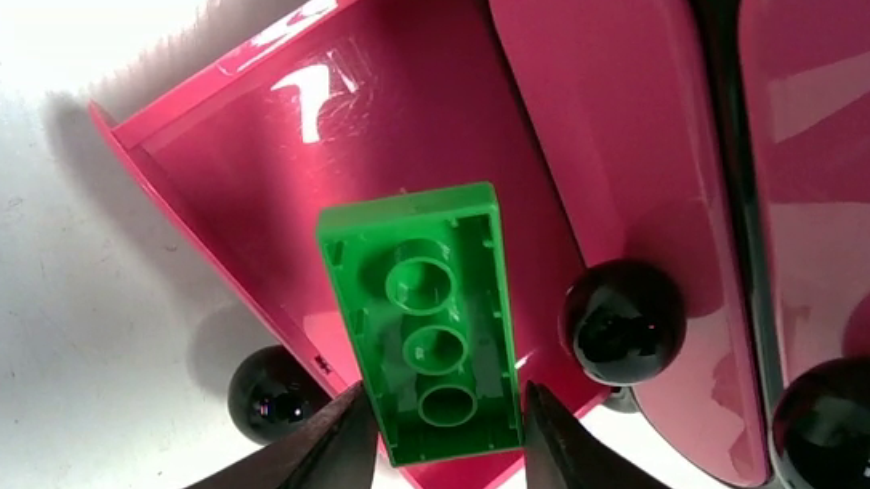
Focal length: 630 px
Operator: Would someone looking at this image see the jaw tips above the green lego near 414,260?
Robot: no
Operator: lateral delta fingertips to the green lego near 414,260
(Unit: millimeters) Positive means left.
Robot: 4
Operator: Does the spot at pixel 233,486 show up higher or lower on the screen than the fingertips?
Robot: lower
